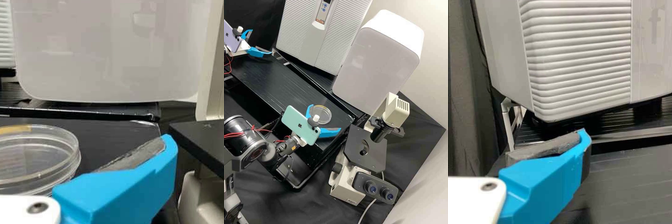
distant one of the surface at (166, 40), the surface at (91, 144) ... The surface at (166, 40).
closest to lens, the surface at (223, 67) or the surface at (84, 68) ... The surface at (223, 67).
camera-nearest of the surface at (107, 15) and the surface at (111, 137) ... The surface at (111, 137).
